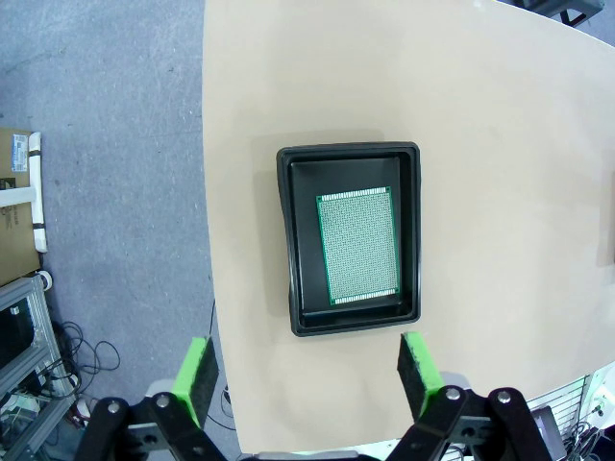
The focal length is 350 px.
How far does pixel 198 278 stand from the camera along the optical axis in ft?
4.053

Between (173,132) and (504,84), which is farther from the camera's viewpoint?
(173,132)

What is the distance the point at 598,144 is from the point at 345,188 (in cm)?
41.4

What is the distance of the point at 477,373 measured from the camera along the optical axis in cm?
41.6

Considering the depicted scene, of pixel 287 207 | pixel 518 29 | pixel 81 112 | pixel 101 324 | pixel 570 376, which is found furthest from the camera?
pixel 101 324

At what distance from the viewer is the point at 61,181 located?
1.110 metres

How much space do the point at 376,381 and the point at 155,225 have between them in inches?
40.95

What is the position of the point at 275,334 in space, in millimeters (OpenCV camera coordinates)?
(-37, 111, 373)

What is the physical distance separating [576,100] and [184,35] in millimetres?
1221

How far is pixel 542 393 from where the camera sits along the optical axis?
445mm

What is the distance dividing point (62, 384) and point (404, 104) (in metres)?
1.568

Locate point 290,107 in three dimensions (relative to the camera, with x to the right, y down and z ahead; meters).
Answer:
(-0.018, -0.129, 0.333)

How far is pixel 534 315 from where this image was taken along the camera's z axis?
41.2 centimetres

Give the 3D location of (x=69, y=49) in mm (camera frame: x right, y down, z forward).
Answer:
(-962, -748, 1007)

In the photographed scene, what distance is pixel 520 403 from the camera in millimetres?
80

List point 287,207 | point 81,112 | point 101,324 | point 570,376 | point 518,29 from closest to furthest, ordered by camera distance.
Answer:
point 287,207
point 518,29
point 570,376
point 81,112
point 101,324

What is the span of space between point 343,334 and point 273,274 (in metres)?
0.107

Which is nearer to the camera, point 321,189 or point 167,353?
point 321,189

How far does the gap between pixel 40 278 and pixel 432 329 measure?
4.566 feet

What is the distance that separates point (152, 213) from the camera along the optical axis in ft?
3.859

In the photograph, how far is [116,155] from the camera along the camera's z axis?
44.15 inches

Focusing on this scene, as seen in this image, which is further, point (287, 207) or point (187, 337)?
point (187, 337)

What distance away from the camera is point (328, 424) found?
40.3 centimetres
